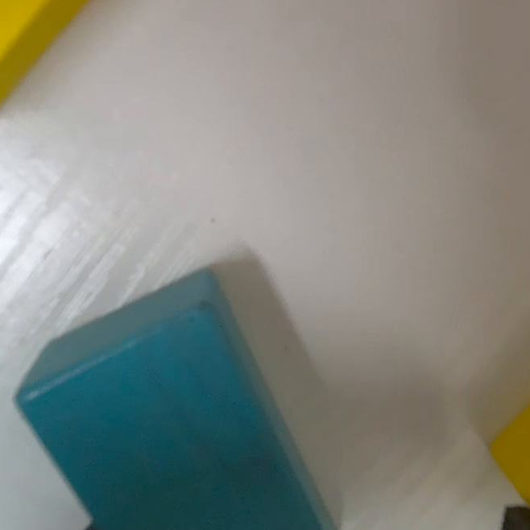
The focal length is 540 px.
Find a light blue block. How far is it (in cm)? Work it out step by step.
Position in the image: (144, 399)
Endpoints: (96, 528), (287, 433)
Size in the image = √((287 - 96)² + (528 - 433)²) = 213 px
True size ≈ 3.1 cm
Distance from the camera = focal length · true size / size in the image = 540 · 3.1 / 213 = 7.9 cm
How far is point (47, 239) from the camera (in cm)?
8.2
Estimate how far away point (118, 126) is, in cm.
8.0
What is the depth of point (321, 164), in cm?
8.8
